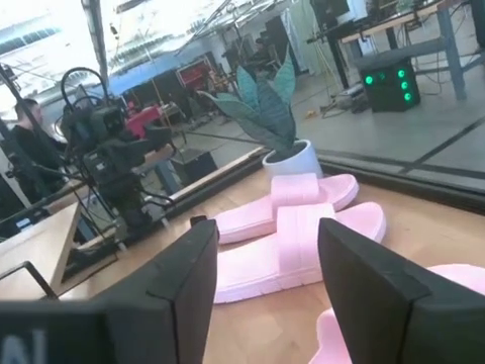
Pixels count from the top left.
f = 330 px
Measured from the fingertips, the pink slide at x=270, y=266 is 29.2 cm away.
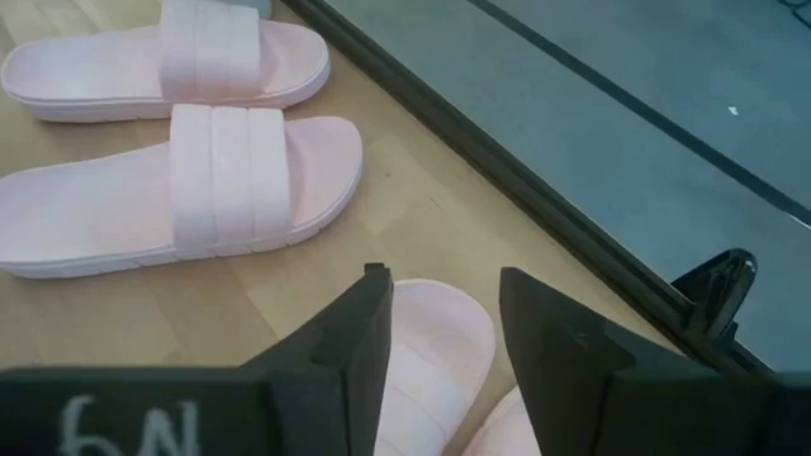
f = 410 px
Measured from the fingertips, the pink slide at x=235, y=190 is 18.9 cm away.
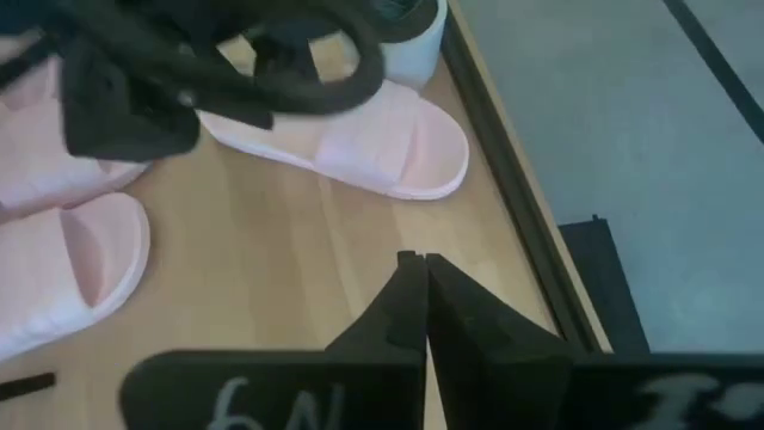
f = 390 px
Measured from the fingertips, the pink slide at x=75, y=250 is 33.1 cm away.
